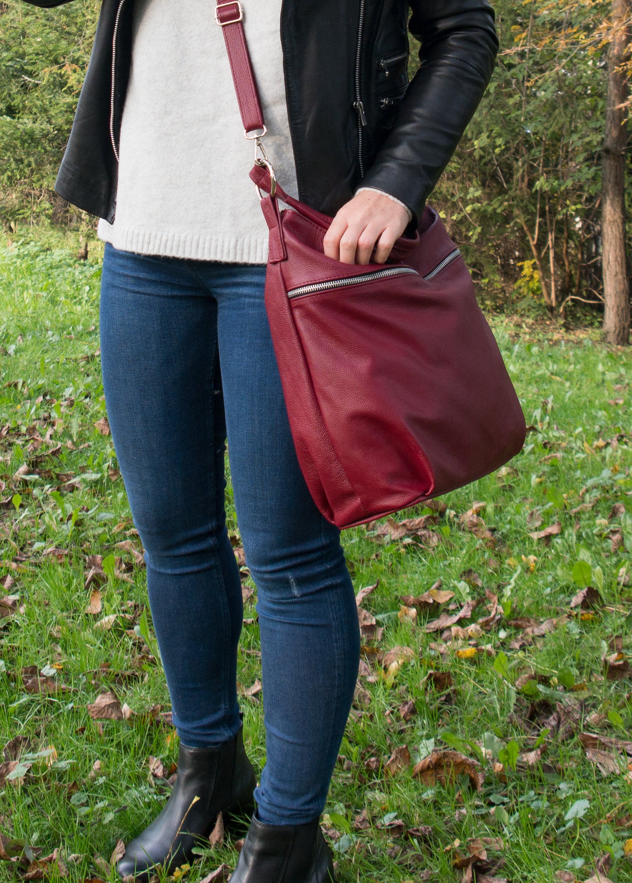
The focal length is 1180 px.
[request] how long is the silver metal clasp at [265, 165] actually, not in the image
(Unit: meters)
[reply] 0.09 m
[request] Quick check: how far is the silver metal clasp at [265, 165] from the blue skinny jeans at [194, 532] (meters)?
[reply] 0.54 m
